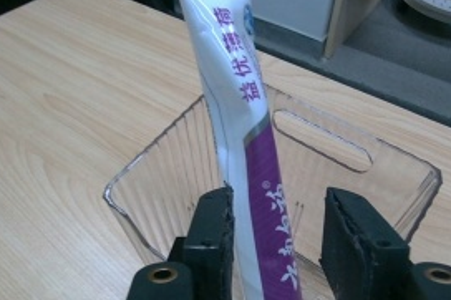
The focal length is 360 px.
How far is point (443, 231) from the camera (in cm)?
26.6
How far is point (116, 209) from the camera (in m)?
0.14
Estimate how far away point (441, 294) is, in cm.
6.2
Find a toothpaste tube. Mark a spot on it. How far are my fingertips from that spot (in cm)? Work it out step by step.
Where the fingertips would meet: at (276, 214), depth ≈ 11.2 cm
Toothpaste tube: at (218, 14), depth ≈ 14.1 cm
Forward = object depth - fingertip depth = 14.1 - 11.2 = 2.9 cm
Right of the fingertips ≈ -2.1 cm
Down from the fingertips ≈ -7.7 cm
Total distance = sqrt(forward^2 + right^2 + down^2) = sqrt(2.9^2 + (-2.1)^2 + (-7.7)^2) = 8.5 cm
